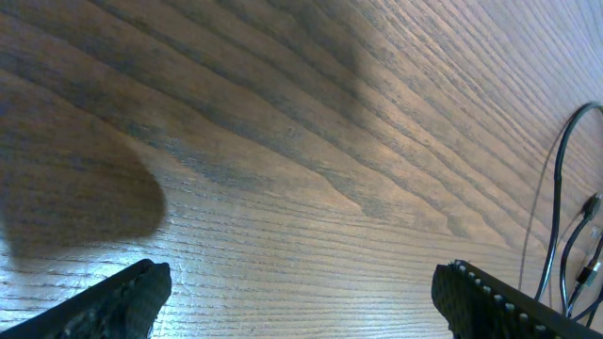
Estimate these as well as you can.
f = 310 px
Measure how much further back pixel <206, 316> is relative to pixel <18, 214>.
3.9 cm, approximately.
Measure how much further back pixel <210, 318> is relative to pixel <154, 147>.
2.5 cm, approximately.
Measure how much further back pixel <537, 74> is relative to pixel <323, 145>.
8.6 cm, approximately.
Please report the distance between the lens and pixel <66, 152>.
The camera is 9.2 cm from pixel <66, 152>.
